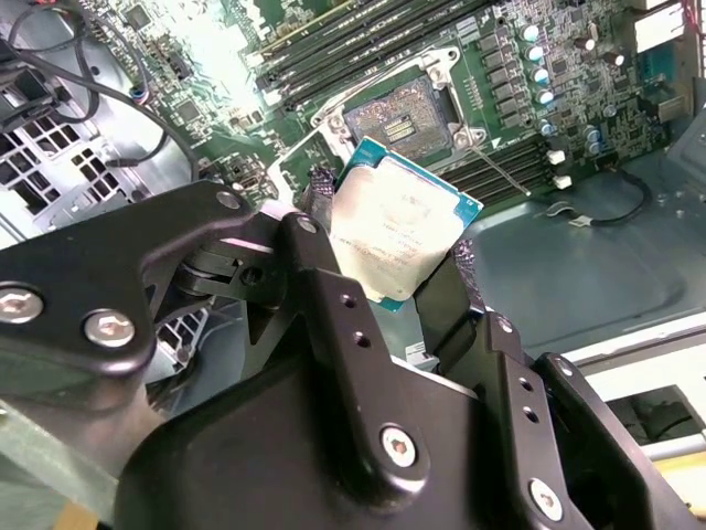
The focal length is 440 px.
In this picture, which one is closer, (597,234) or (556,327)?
(556,327)

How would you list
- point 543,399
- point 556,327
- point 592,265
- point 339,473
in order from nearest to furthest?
point 339,473 → point 543,399 → point 556,327 → point 592,265

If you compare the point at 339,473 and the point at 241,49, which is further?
the point at 241,49

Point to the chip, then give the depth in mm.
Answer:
(403, 226), 141 mm

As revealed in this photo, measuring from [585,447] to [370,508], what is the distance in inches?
2.42

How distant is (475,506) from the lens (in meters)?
0.068

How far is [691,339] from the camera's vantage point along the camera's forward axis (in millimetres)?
194

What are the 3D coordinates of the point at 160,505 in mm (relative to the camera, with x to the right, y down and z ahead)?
(-22, 27, 49)

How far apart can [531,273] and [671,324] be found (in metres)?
0.086

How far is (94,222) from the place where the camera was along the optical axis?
78mm

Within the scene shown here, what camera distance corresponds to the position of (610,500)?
8.5 centimetres

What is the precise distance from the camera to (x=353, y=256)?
0.483ft

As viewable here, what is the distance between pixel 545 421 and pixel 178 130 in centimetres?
29.1

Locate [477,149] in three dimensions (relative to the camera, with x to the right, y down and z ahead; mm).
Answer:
(86, -77, 299)

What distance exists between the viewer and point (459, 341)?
0.126 meters

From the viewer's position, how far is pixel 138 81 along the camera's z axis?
0.921ft

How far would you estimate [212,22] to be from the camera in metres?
0.260

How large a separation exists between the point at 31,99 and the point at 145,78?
2.46 inches
